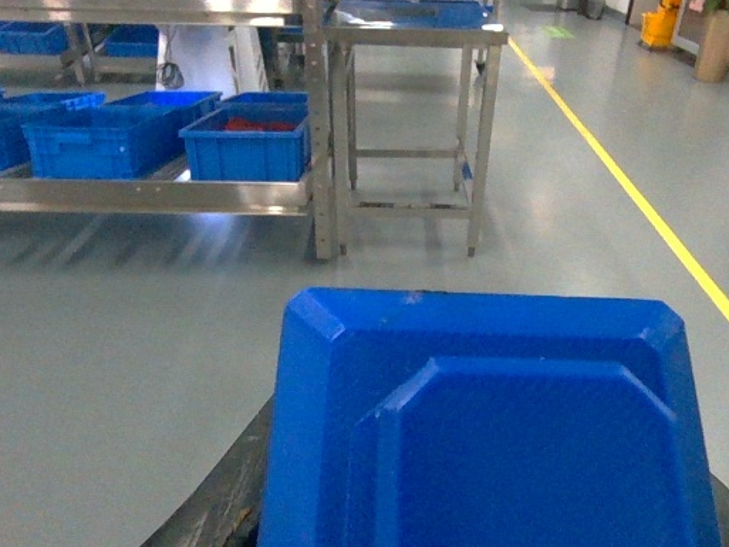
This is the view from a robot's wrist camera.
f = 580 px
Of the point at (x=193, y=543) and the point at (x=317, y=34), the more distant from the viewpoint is the point at (x=317, y=34).
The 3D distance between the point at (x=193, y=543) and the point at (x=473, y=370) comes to 0.035 meters.
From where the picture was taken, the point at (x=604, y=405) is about 0.061 meters away.
